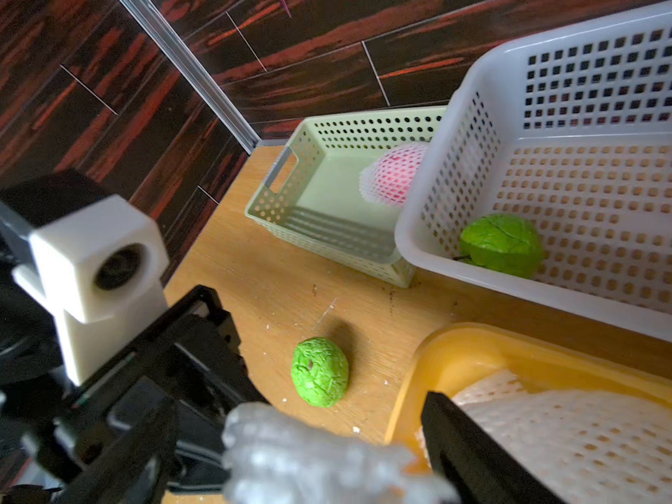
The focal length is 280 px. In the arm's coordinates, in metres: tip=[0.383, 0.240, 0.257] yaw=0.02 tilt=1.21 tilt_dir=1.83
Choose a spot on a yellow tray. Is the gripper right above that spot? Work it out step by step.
Yellow tray: pixel (465, 352)
Where the gripper would land: (442, 463)
Error right in the image: about 0.049 m
Error up in the image: about 0.076 m
Image right, in the arm's axes = (cos(yaw), sin(yaw)) = (cos(0.02), sin(0.02)) = (1.000, 0.020)
Image up, in the arm's axes = (-sin(yaw), cos(yaw)) = (-0.020, 1.000)
Move = error right * image right + error up * image up = 0.049 * (1.000, 0.020) + 0.076 * (-0.020, 1.000) = (0.047, 0.077) m
Goal = tip + move = (0.383, 0.240) + (0.047, 0.077) = (0.430, 0.317) m
Length of the move = sqrt(0.047^2 + 0.077^2) = 0.090 m
Lined up (within 0.02 m)? 0.090 >= 0.02, so no
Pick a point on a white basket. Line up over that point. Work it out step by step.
White basket: pixel (563, 142)
Where the gripper would land: (442, 463)
Error right in the image: about 0.217 m
Error up in the image: about 0.273 m
Image right, in the arm's axes = (cos(yaw), sin(yaw)) = (cos(0.02), sin(0.02)) = (1.000, 0.020)
Image up, in the arm's axes = (-sin(yaw), cos(yaw)) = (-0.020, 1.000)
Move = error right * image right + error up * image up = 0.217 * (1.000, 0.020) + 0.273 * (-0.020, 1.000) = (0.212, 0.277) m
Goal = tip + move = (0.383, 0.240) + (0.212, 0.277) = (0.595, 0.517) m
Length of the move = sqrt(0.212^2 + 0.277^2) = 0.349 m
Lined up already (within 0.02 m)? 0.349 >= 0.02, so no
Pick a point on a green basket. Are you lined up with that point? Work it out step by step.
Green basket: pixel (316, 212)
Where the gripper would land: (442, 463)
Error right in the image: about -0.102 m
Error up in the image: about 0.342 m
Image right, in the arm's axes = (cos(yaw), sin(yaw)) = (cos(0.02), sin(0.02)) = (1.000, 0.020)
Image up, in the arm's axes = (-sin(yaw), cos(yaw)) = (-0.020, 1.000)
Move = error right * image right + error up * image up = -0.102 * (1.000, 0.020) + 0.342 * (-0.020, 1.000) = (-0.109, 0.340) m
Goal = tip + move = (0.383, 0.240) + (-0.109, 0.340) = (0.274, 0.580) m
Length of the move = sqrt((-0.109)^2 + 0.340^2) = 0.357 m
Lined up (within 0.02 m)? 0.357 >= 0.02, so no
